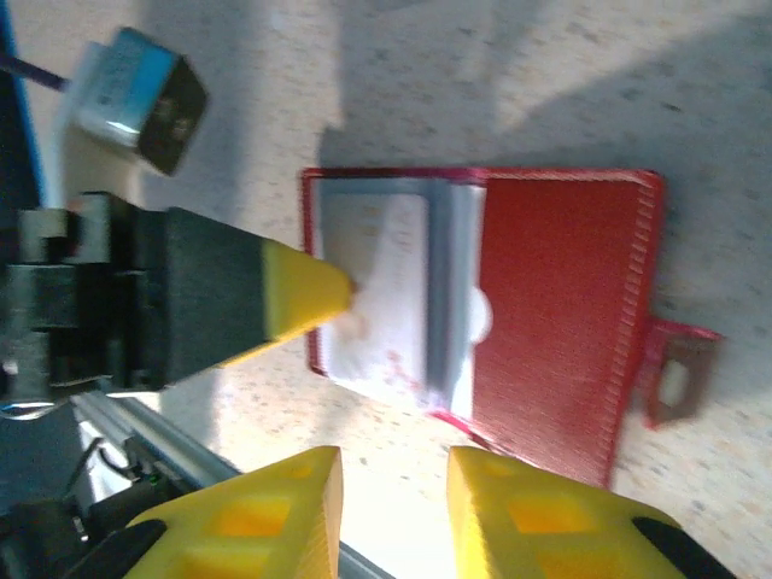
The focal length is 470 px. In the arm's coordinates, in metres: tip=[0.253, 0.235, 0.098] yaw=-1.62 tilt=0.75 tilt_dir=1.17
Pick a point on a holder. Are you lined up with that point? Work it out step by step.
Holder: pixel (555, 302)
Where the gripper would land if lowered straight down: (559, 357)
Offset right in the picture ~ -0.002 m
Offset up in the picture ~ 0.018 m
Picture right, in the arm's axes = (cos(yaw), sin(yaw)) = (cos(-1.62), sin(-1.62)) = (-0.049, -0.999)
Picture up, in the arm's axes = (-sin(yaw), cos(yaw)) = (0.999, -0.049)
Move = offset right * picture right + offset up * picture up = -0.002 * (-0.049, -0.999) + 0.018 * (0.999, -0.049) = (0.018, 0.001) m
New position = tip + move = (0.253, 0.235) + (0.018, 0.001) = (0.271, 0.236) m
Length of the move = sqrt(0.018**2 + 0.001**2) = 0.018 m
Lined up (within 0.02 m)? 0.018 < 0.02, so yes
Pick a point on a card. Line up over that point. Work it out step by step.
Card: pixel (374, 302)
Where the gripper would land if lowered straight down: (559, 357)
Offset right in the picture ~ -0.076 m
Offset up in the picture ~ 0.007 m
Picture right, in the arm's axes = (cos(yaw), sin(yaw)) = (cos(-1.62), sin(-1.62)) = (-0.049, -0.999)
Picture up, in the arm's axes = (-sin(yaw), cos(yaw)) = (0.999, -0.049)
Move = offset right * picture right + offset up * picture up = -0.076 * (-0.049, -0.999) + 0.007 * (0.999, -0.049) = (0.011, 0.076) m
New position = tip + move = (0.253, 0.235) + (0.011, 0.076) = (0.264, 0.311) m
Length of the move = sqrt(0.011**2 + 0.076**2) = 0.077 m
Lined up before the move (within 0.02 m)? 0.077 >= 0.02, so no
